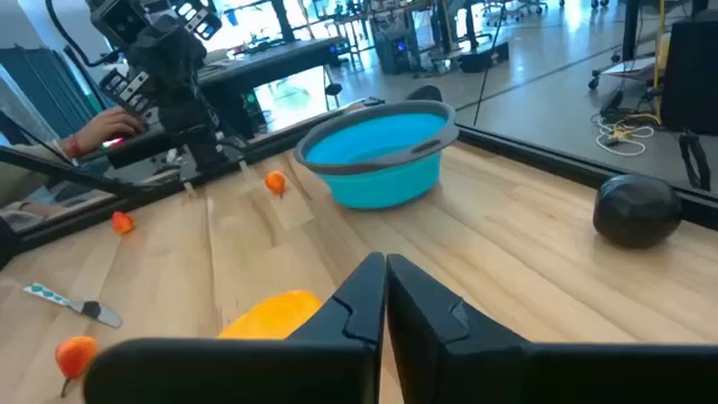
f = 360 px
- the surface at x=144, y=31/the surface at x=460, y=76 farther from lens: the surface at x=460, y=76
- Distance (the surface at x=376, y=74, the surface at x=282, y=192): 4.9 m
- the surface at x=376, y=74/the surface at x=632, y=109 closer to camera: the surface at x=632, y=109
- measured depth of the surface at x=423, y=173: 0.4 m
